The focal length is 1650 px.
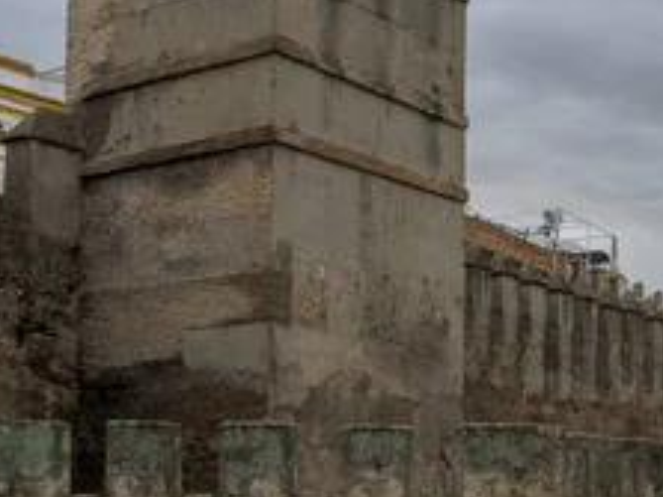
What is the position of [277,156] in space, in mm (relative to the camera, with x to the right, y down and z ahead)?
(-490, -851, 15392)

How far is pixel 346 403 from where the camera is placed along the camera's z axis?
15782mm

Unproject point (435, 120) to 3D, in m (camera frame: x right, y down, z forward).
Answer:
(1.10, -1.35, 17.43)

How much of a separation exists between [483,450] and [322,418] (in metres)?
2.95

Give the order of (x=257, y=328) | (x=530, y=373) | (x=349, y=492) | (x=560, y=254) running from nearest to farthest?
(x=349, y=492)
(x=257, y=328)
(x=530, y=373)
(x=560, y=254)

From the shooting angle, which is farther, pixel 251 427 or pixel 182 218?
pixel 182 218

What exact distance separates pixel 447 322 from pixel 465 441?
4.72 meters

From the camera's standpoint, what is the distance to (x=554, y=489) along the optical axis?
12.9 m

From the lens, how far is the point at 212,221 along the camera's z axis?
15569mm

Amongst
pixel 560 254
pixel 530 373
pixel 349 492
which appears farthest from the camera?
pixel 560 254

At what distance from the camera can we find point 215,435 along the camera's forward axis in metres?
15.1

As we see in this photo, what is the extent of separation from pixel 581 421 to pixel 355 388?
802 cm

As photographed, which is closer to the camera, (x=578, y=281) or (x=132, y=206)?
(x=132, y=206)

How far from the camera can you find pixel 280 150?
15.4 m

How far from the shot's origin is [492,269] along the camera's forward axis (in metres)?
21.5

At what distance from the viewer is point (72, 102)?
17001 millimetres

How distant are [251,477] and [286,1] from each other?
4.95m

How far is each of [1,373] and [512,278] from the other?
8.45 meters

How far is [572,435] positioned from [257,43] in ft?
16.0

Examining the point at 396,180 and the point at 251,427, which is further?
the point at 396,180

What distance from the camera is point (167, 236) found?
1582cm

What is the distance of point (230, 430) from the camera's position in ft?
42.6

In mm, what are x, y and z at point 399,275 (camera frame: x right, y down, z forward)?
(694, 271, 16722)
